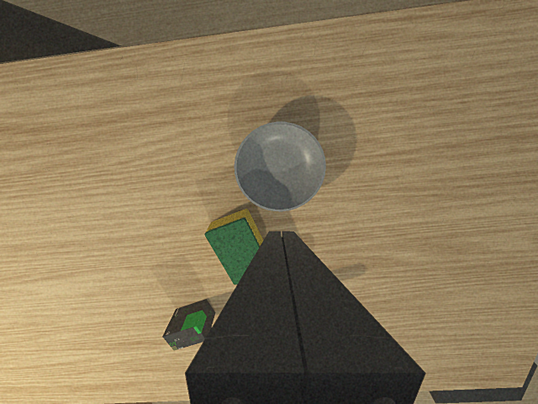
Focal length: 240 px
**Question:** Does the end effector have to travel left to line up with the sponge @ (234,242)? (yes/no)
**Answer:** yes

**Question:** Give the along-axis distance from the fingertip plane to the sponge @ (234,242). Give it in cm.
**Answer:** approximately 15.9 centimeters

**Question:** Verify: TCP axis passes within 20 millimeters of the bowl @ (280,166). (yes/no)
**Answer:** yes

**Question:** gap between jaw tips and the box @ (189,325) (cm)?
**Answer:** approximately 31.9 centimeters

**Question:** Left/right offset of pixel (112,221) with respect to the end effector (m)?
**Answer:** left 0.252 meters

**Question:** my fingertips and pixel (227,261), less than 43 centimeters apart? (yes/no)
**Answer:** yes

